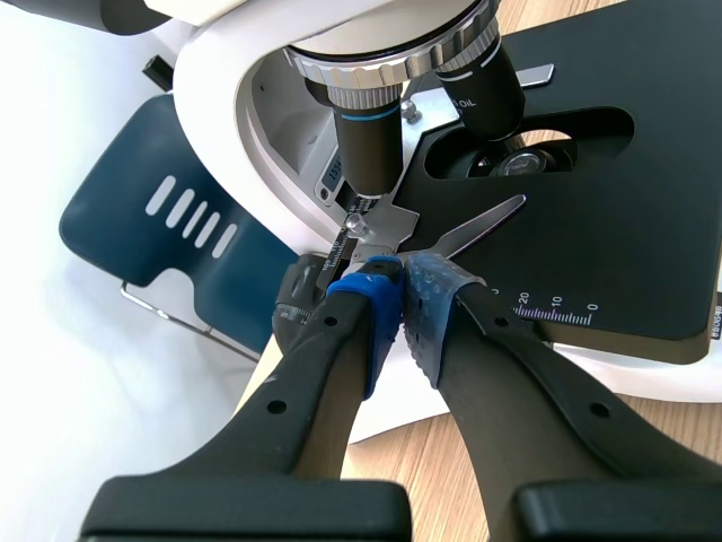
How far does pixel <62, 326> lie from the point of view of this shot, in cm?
94.4cm
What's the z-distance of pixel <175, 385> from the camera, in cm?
109.4cm
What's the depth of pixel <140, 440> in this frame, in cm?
100.1cm
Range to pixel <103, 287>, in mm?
1021mm
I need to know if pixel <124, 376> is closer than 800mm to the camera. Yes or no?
No
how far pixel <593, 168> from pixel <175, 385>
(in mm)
1134mm
